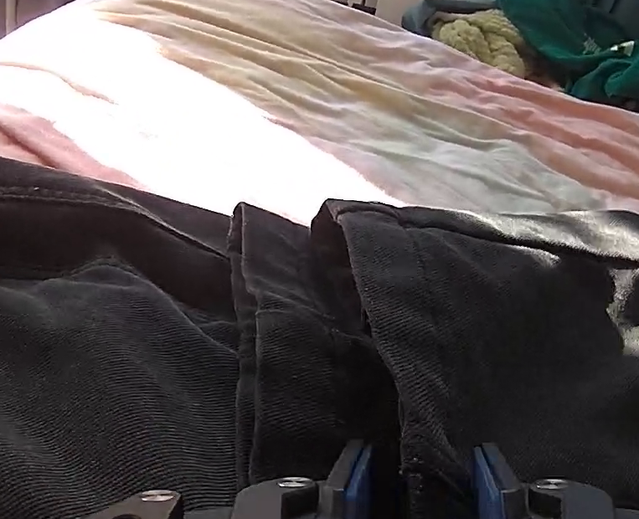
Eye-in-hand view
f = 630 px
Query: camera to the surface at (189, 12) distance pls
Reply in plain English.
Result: Depth: 23.3 inches.
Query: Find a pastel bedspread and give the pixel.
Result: (417, 117)
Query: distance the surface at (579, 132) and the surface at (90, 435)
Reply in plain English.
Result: Estimated: 24.8 inches.
